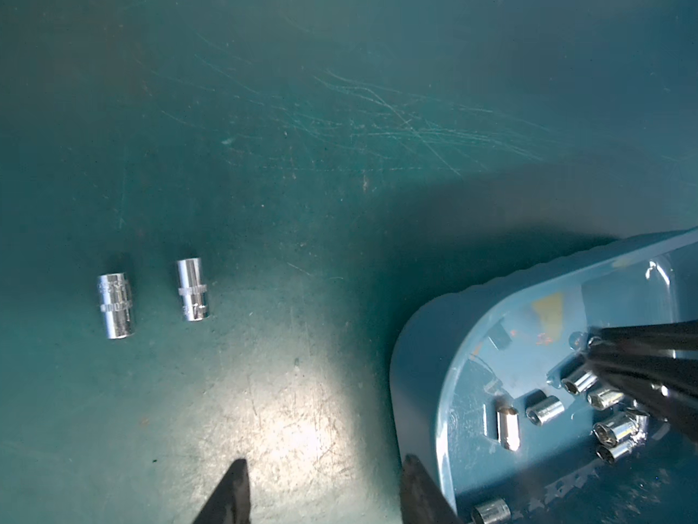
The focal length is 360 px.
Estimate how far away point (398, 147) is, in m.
0.190
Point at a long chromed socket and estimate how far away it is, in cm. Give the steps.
Position in the image: (113, 286)
Edge pixels: (113, 274), (119, 338)
Size in pixels = √((119 - 113)² + (338 - 274)²) = 64 px
Physical size ≈ 2.5 cm
Distance = focal length · physical size / size in pixels = 360 · 2.5 / 64 = 14.1 cm
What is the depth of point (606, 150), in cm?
23.4
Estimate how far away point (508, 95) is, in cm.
20.9
